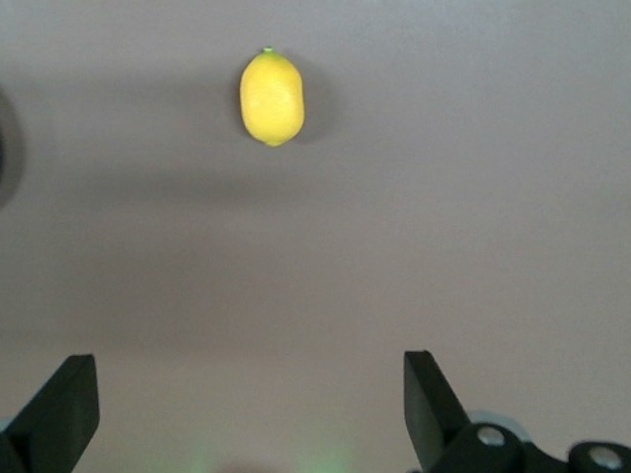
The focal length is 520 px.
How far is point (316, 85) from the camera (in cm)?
52.2
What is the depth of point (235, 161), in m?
0.548
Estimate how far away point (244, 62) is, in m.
0.521
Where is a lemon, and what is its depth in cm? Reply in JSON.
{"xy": [273, 92], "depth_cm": 46.8}
